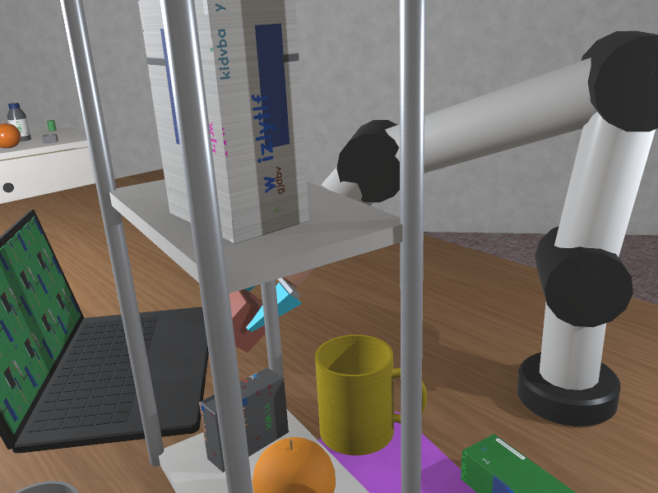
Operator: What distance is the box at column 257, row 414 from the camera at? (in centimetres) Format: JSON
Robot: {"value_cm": 63.3}
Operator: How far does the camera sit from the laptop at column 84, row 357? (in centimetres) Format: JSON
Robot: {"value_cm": 84.5}
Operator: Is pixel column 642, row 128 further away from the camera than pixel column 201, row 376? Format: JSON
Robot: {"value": false}
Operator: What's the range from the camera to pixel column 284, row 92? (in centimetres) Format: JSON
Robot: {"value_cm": 39.9}
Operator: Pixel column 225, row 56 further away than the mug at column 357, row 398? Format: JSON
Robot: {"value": false}
